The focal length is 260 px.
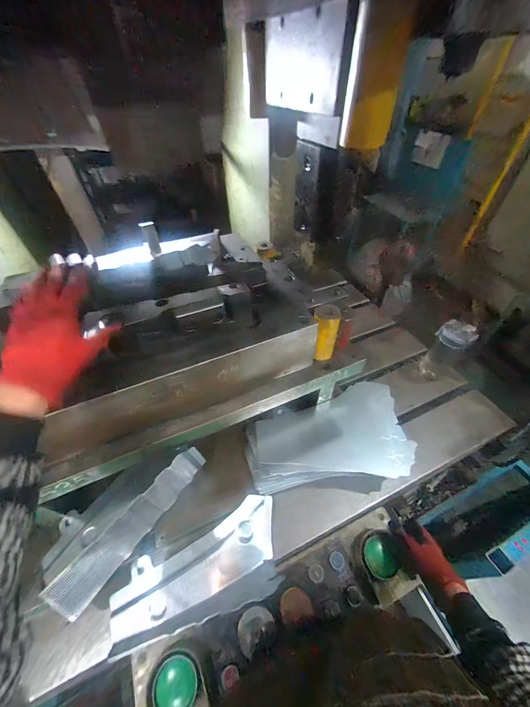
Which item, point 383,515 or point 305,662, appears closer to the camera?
point 305,662

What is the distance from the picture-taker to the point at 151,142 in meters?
1.197

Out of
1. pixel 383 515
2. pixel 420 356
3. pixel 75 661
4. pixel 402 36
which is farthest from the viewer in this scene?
pixel 420 356

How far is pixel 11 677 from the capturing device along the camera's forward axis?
177 millimetres

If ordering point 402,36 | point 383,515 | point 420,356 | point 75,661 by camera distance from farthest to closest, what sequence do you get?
1. point 420,356
2. point 383,515
3. point 75,661
4. point 402,36

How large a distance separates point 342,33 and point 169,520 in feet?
2.476

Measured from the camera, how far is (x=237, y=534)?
498 mm

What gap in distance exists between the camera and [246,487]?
558 mm

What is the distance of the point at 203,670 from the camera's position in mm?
439

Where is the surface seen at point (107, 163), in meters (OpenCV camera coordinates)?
(-0.729, -0.879, 1.208)

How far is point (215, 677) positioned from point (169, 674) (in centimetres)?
9.6

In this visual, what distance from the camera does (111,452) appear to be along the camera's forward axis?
460mm

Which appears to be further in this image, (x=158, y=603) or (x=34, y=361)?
(x=158, y=603)

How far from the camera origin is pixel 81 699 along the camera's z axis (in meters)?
0.775

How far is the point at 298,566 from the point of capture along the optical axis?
1.739 ft

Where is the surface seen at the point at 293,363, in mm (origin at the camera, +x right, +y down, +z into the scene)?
(56, 21, 517)

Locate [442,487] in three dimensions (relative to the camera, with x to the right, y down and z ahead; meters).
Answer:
(0.557, 0.420, 0.820)

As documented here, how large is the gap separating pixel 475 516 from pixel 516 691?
118.3 centimetres

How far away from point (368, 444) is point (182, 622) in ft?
1.530

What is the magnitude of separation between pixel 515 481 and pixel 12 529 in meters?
1.558

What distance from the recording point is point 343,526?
574mm

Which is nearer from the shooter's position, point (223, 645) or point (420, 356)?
point (223, 645)

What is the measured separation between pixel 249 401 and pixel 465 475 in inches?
32.84
